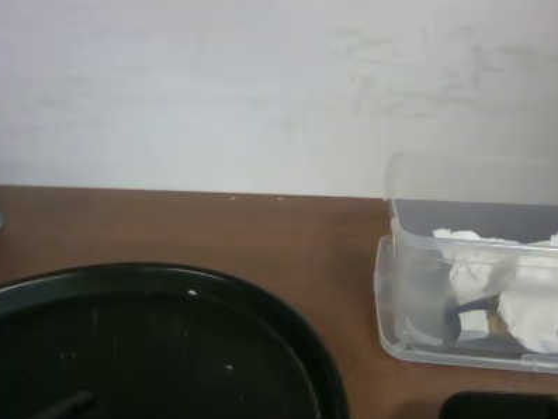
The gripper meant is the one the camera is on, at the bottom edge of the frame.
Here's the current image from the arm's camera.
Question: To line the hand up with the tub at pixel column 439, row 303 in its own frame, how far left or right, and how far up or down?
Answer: 3.3 in right / 3.8 in down

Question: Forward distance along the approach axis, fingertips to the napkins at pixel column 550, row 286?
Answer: 7.7 in

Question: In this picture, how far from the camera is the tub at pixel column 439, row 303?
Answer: 12.7 in

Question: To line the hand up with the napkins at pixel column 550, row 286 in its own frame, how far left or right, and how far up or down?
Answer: 6.0 in right / 3.0 in down

